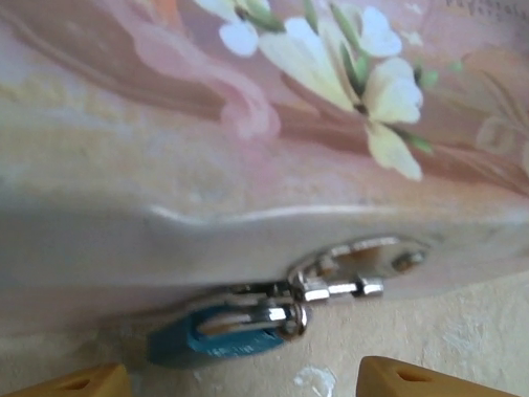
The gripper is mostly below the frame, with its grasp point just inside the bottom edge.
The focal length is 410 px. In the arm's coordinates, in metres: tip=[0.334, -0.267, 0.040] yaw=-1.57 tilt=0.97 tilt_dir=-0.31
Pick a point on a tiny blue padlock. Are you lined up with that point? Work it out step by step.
Tiny blue padlock: at (215, 340)
Where the gripper would land, going straight down: (204, 391)
Offset right in the picture ≈ -0.010 m, ignoring height (the point only appears right of the landing spot because of the viewpoint)
Offset up in the picture ≈ 0.008 m
Picture right, in the arm's axes = (cos(yaw), sin(yaw)) = (cos(-1.57), sin(-1.57)) = (0.001, -1.000)
Picture up, in the arm's axes = (-sin(yaw), cos(yaw)) = (1.000, 0.001)
Move = offset right × picture right + offset up × picture up = -0.010 × (0.001, -1.000) + 0.008 × (1.000, 0.001) = (0.008, 0.010) m
Goal = tip + move = (0.334, -0.267) + (0.008, 0.010) = (0.342, -0.257) m
Length of the move = √(0.008² + 0.010²) = 0.013 m
Lined up (within 0.02 m)? 0.013 < 0.02, so yes
